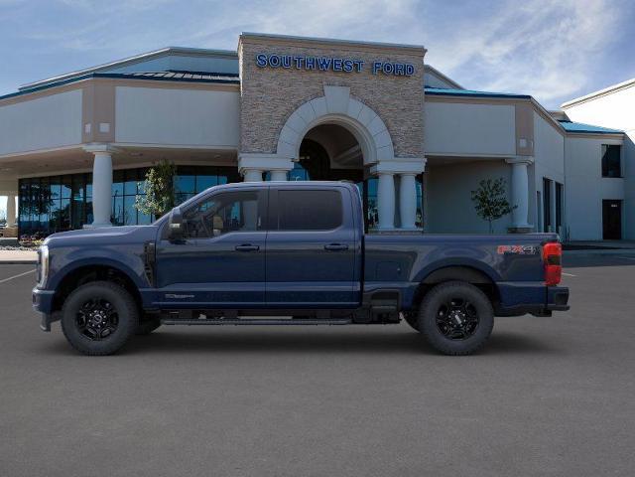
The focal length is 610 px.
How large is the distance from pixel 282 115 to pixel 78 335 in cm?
2229

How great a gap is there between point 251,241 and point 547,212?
122ft

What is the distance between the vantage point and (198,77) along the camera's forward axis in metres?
33.0

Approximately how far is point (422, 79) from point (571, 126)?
22.5 m

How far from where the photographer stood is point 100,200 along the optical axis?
2967cm

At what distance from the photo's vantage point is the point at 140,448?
4.18m

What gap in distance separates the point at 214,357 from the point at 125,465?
3.49 metres

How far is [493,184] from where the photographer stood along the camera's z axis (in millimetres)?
33688

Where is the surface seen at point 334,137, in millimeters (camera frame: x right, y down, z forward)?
(1018, -5903, 35781)

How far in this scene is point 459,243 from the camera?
754cm

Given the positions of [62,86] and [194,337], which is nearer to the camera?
[194,337]

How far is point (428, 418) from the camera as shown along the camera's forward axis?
487 cm

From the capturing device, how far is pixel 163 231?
7547 millimetres

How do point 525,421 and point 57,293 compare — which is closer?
point 525,421

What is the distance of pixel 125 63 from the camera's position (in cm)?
4194

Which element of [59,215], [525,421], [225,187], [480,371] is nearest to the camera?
[525,421]

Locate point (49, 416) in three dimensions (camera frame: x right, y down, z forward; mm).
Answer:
(-2159, 1433, 4910)

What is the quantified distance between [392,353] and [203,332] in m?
3.12

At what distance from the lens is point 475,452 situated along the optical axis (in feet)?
13.5

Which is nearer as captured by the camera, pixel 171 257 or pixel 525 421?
pixel 525 421

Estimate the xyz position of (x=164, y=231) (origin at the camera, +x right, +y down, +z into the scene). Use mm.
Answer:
(-1894, -92, 7543)

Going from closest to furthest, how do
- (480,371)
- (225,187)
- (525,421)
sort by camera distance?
(525,421) < (480,371) < (225,187)

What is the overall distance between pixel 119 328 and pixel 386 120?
23938 mm
